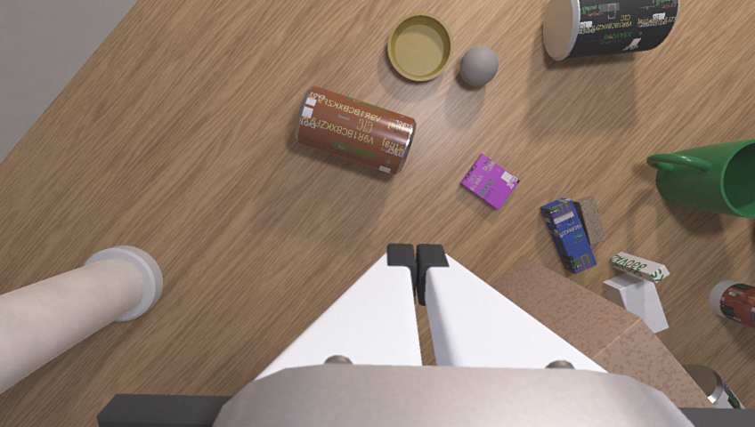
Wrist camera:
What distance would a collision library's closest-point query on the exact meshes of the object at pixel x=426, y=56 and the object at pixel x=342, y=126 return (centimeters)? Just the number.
4.6

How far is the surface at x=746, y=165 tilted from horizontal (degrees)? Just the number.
86

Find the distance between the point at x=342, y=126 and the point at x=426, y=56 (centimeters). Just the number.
14.5

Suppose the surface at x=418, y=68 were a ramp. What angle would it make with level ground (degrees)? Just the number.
0

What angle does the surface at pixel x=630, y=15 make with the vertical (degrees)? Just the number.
74

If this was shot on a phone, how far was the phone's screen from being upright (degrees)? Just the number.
84

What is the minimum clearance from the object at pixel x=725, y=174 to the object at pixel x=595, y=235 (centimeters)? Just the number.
6.6

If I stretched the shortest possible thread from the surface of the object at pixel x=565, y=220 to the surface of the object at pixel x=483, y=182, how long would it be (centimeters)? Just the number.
4.4

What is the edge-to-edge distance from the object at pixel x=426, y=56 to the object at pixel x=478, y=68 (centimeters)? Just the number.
1.1

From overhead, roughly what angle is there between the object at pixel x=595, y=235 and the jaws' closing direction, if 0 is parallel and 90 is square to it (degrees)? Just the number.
71

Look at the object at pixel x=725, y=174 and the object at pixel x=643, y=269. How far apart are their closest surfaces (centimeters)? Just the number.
7.8

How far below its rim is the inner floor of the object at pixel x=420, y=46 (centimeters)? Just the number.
1.2

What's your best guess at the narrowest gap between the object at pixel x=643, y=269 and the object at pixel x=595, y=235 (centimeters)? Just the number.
3.2

